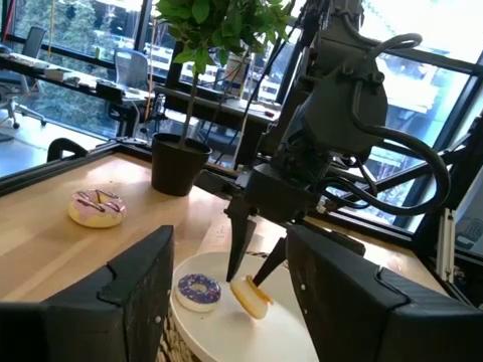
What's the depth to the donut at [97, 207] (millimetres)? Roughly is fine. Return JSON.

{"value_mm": 432}

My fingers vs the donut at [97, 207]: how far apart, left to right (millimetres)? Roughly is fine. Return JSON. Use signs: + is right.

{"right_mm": -141}

